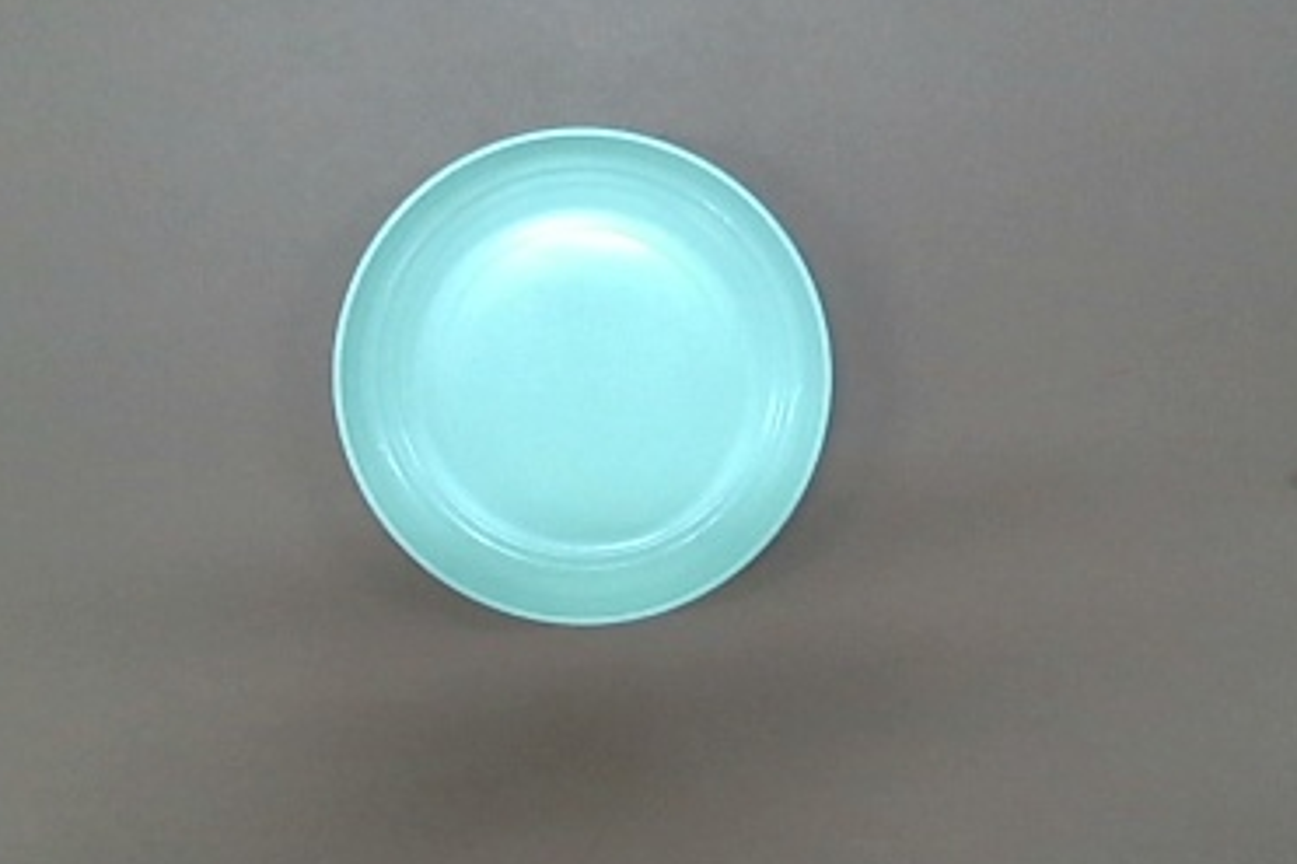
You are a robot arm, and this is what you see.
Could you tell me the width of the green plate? 19.6 centimetres.
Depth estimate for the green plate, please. 55.7 centimetres.
